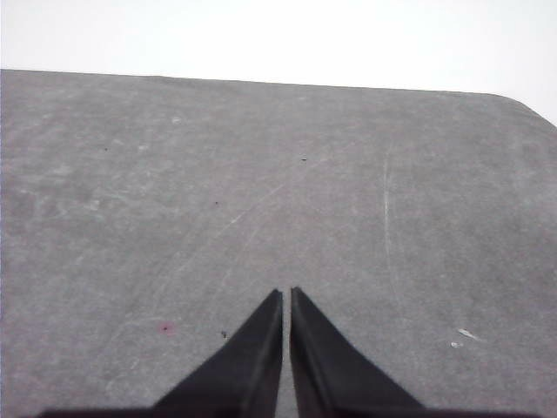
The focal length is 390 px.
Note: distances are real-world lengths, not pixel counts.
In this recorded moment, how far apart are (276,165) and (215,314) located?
217mm

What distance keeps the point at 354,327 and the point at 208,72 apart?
0.556 m

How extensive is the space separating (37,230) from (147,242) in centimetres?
9.2

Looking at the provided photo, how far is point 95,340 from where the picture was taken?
23.8cm

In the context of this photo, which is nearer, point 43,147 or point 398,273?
point 398,273

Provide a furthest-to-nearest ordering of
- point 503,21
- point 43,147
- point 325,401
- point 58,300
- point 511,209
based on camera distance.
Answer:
1. point 503,21
2. point 43,147
3. point 511,209
4. point 58,300
5. point 325,401

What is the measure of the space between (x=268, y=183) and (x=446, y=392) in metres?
0.247

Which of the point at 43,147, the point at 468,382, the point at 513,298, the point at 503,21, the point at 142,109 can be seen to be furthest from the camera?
the point at 503,21

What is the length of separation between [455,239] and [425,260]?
0.046 metres

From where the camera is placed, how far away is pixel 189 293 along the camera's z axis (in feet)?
0.896

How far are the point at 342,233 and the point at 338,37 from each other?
43.4 cm

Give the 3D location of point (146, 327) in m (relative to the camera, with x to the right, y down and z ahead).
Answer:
(-0.087, 0.075, 0.248)

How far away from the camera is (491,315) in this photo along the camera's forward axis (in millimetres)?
270

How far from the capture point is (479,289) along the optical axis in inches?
11.46

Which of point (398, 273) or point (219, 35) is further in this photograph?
point (219, 35)

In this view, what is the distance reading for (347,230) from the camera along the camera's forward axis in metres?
0.343

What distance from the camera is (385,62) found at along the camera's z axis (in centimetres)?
66.8

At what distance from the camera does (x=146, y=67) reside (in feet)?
2.221

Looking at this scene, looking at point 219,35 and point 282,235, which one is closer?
point 282,235

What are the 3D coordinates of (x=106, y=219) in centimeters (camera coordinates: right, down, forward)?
(-15.4, 1.0, 33.9)

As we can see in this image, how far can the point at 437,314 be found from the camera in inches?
10.59

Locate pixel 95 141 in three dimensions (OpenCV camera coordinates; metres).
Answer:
(-0.222, -0.077, 0.460)

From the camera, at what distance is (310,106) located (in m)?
0.601
